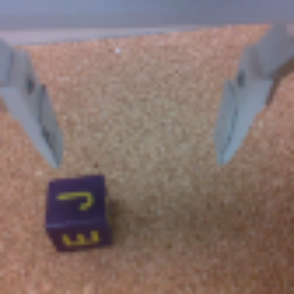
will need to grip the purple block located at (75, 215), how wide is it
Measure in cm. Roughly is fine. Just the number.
3
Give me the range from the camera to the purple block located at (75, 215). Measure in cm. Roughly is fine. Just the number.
22
